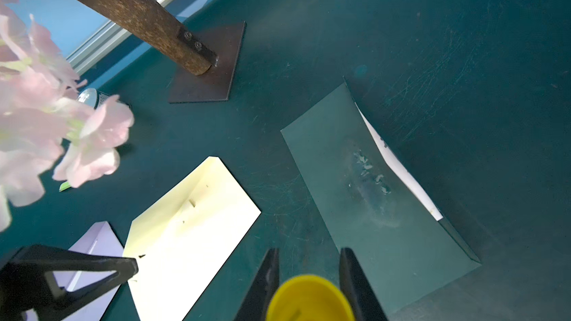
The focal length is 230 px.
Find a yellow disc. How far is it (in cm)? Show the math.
Location: (312, 296)
Edge pixels: (266, 313), (352, 313)
Span in the image = 352 - 266 = 86 px
True span ≈ 2.5 cm
Distance from the camera = focal length × true span / span in the image = 230 × 2.5 / 86 = 6.7 cm
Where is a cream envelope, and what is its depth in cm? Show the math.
Location: (185, 235)
Edge pixels: (134, 302), (229, 173)
Span in the image = √((229 - 134)² + (302 - 173)²) = 160 px
True span ≈ 22.3 cm
Distance from the camera = focal length × true span / span in the image = 230 × 22.3 / 160 = 32.1 cm
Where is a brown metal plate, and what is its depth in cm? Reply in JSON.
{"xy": [205, 88], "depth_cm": 41.0}
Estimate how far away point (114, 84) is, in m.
0.541
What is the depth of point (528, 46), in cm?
24.2
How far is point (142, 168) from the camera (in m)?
0.414
